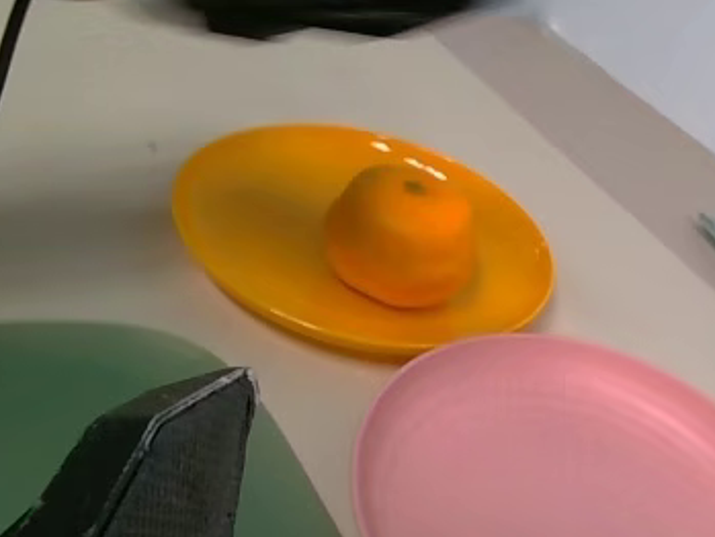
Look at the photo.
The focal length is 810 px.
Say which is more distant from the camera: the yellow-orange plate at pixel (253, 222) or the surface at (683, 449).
Farther: the yellow-orange plate at pixel (253, 222)
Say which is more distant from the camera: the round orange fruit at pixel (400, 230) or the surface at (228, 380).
Farther: the round orange fruit at pixel (400, 230)
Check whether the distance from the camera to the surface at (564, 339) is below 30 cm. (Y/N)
N.
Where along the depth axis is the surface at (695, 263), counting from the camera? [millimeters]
Around 526 mm.
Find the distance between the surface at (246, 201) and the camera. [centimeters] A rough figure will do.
Approximately 44 cm.
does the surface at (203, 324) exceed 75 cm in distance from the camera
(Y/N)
N.
